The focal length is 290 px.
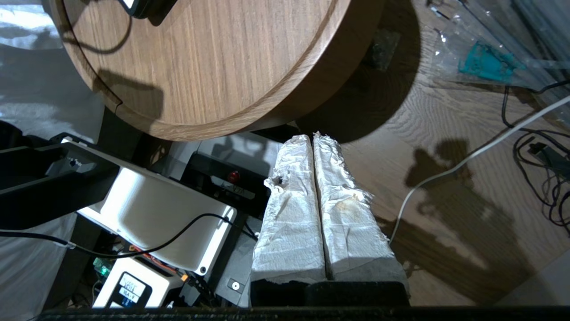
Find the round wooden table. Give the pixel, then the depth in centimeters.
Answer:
(213, 66), 29.0 centimeters

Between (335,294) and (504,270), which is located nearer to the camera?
(335,294)

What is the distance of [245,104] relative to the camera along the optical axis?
283 millimetres

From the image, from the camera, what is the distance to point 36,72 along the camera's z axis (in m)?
0.60

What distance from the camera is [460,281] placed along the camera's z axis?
828mm

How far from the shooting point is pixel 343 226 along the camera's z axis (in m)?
0.08

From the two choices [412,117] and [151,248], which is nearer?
[151,248]

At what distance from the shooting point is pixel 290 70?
0.26 m

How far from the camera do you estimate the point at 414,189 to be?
0.81 meters

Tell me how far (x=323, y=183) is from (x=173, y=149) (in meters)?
0.78

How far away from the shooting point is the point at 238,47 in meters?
0.27

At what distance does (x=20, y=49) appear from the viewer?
52.3 cm

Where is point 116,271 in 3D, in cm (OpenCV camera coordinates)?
(-30.4, 19.7, 52.4)

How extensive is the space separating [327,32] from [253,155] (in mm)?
488

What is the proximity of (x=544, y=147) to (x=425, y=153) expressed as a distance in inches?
9.85

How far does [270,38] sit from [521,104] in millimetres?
686

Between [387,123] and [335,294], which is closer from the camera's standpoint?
[335,294]

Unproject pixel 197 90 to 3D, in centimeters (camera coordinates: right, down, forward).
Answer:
(-9.1, -7.7, 30.5)
